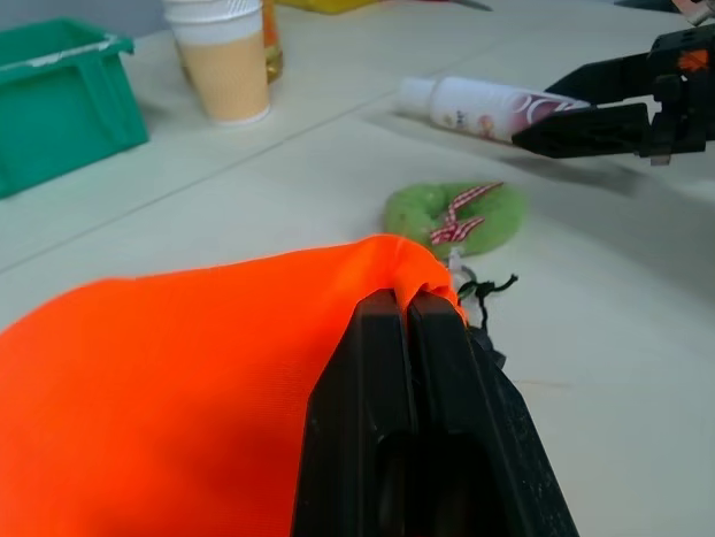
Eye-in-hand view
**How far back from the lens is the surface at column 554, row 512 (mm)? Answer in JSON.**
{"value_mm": 54}

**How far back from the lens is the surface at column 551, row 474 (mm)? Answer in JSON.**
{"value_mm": 58}

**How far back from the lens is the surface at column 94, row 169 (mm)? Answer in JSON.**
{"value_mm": 345}

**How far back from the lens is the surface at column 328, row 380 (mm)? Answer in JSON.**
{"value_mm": 69}

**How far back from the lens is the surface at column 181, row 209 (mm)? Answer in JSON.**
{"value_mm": 297}

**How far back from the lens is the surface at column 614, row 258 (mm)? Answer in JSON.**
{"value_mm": 236}

